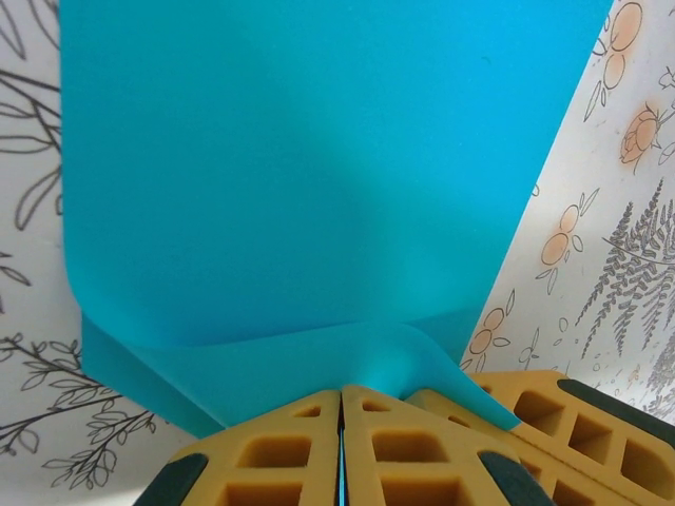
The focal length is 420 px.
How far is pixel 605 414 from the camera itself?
0.331 feet

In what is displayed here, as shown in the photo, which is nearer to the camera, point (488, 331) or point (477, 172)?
point (477, 172)

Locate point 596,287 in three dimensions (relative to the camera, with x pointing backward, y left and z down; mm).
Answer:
(-156, -100, 13)

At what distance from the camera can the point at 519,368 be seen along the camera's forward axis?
0.486 ft

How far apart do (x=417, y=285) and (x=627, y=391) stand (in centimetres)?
21.2

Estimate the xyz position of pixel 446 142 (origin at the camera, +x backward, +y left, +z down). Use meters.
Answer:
(-0.087, -0.024, -0.023)

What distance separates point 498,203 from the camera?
0.341 feet

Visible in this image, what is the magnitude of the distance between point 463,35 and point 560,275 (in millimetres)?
92

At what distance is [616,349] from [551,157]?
137 millimetres

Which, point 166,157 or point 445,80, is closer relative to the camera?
point 166,157

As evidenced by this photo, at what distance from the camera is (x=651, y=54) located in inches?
4.50

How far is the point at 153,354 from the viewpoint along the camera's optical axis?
7.0 centimetres

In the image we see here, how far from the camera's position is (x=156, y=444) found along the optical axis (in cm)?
7.9

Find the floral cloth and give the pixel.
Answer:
(622, 232)

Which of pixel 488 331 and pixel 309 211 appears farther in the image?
pixel 488 331

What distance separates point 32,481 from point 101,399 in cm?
1.8

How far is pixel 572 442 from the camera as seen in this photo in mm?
104

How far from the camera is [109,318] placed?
0.212 ft
